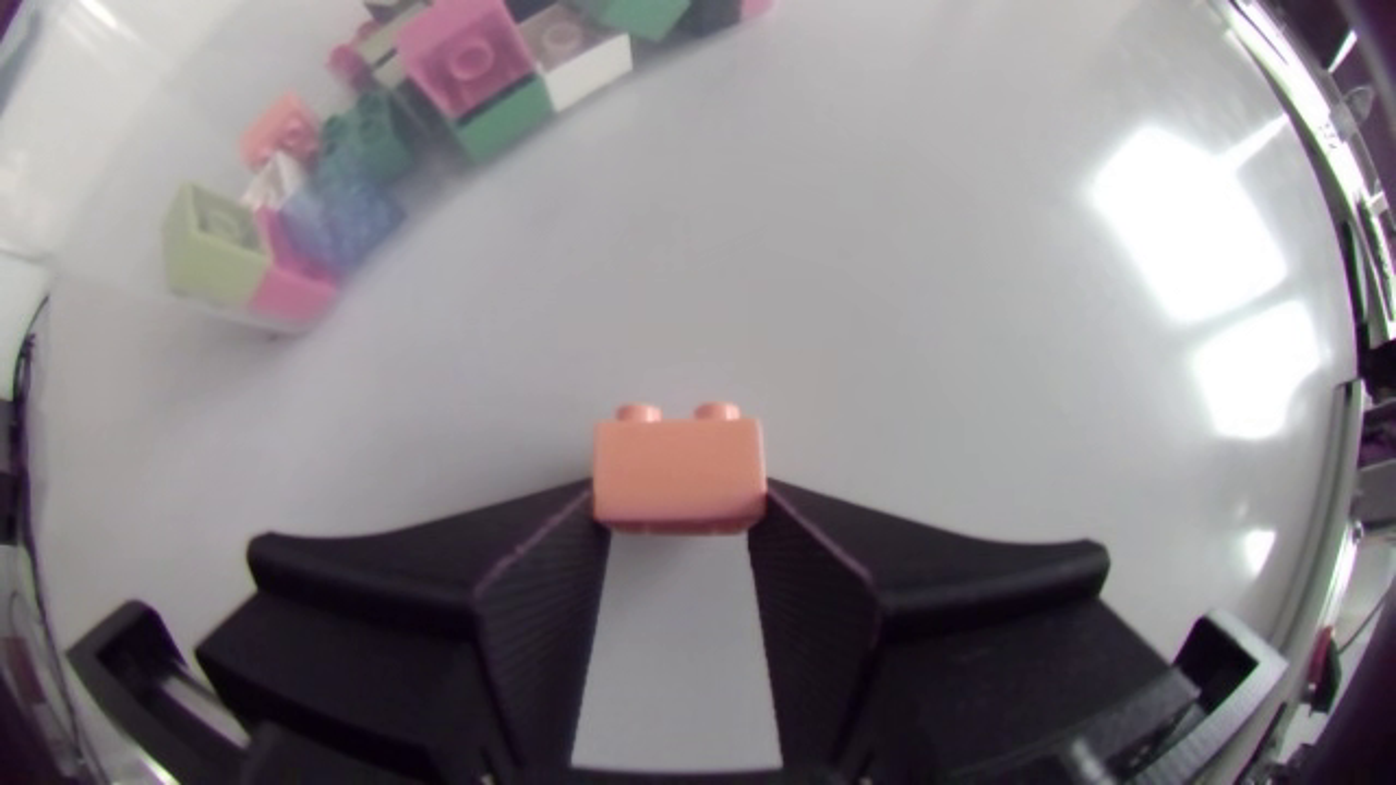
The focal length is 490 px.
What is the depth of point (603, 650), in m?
0.114
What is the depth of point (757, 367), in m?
0.130
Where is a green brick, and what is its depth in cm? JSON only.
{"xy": [515, 112], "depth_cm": 13.9}
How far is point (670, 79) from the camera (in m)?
0.156
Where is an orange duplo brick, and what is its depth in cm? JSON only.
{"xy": [677, 467], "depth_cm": 8.7}
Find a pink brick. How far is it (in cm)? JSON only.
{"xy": [463, 51], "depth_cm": 11.0}
